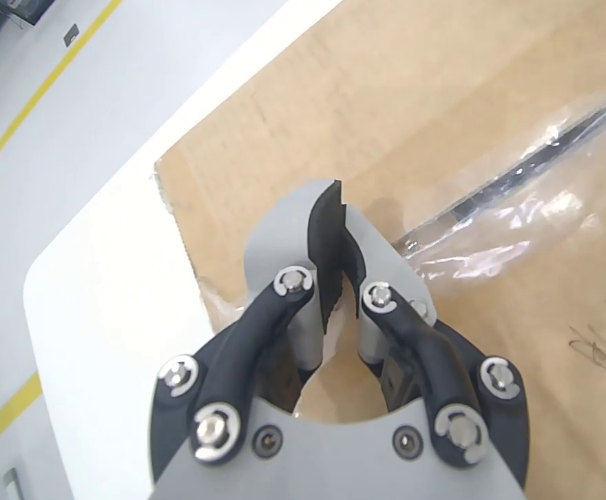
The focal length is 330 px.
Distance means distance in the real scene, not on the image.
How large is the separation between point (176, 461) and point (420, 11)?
0.601ft

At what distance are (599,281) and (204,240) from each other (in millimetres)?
172

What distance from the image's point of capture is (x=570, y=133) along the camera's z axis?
0.11 meters

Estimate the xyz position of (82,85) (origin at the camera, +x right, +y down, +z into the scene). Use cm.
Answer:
(-113.7, -83.6, 167.2)

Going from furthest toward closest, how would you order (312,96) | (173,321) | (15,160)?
(15,160) > (173,321) > (312,96)

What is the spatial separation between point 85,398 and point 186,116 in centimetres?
37.9

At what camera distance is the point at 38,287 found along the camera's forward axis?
0.53 m

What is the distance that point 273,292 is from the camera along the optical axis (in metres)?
0.09

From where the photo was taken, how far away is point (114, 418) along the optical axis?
423 millimetres

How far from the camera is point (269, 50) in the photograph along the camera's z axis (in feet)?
1.24

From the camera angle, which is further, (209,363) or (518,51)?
(518,51)

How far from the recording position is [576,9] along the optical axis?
0.11m

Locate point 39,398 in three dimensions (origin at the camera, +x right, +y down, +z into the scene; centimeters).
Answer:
(-112.1, 63.0, 152.2)

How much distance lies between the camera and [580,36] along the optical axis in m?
0.11

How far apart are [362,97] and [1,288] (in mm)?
2244

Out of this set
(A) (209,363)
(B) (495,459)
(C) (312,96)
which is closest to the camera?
(B) (495,459)

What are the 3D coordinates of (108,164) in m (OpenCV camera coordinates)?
(-0.862, -0.379, 1.496)

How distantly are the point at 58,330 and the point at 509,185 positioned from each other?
1.894ft

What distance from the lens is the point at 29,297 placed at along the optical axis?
0.53 metres

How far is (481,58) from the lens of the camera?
12.3 cm

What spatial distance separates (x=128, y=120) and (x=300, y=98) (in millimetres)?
1605

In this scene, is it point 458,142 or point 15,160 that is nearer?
point 458,142

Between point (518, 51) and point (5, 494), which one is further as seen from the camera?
point (5, 494)
